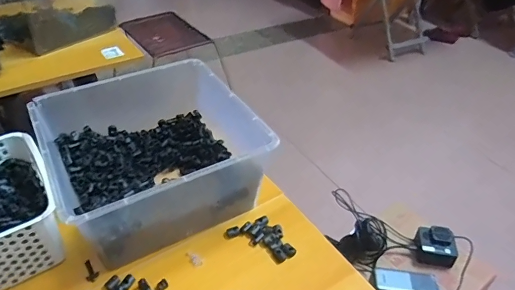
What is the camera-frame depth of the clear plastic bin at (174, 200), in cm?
64.1
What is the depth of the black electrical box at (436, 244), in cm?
89.8
